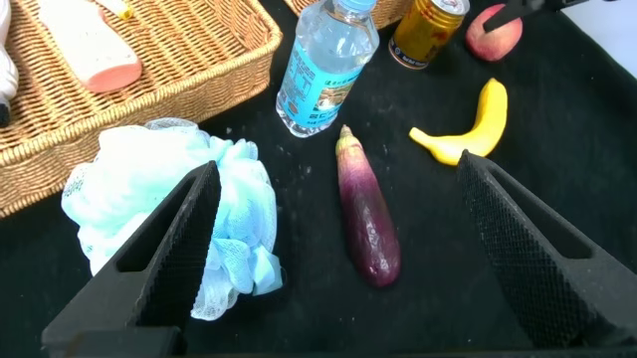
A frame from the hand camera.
<question>What's farther from the viewpoint: the spot at pixel x=533, y=157 or the spot at pixel x=557, y=52?</question>
<answer>the spot at pixel x=557, y=52</answer>
<question>which is nearer, the spot at pixel x=34, y=228 or the spot at pixel x=596, y=119</question>
<answer>the spot at pixel x=34, y=228</answer>
<question>Is the spot at pixel x=294, y=330 nearer the camera than the spot at pixel x=466, y=61, or is it the reverse?</question>
<answer>the spot at pixel x=294, y=330</answer>
